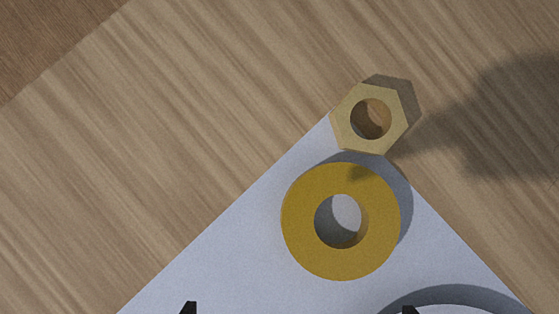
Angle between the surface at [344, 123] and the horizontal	0 degrees
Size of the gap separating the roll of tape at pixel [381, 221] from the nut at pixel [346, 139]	8 millimetres
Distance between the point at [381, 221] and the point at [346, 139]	52 millimetres
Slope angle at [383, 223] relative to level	0 degrees
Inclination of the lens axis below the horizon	87 degrees
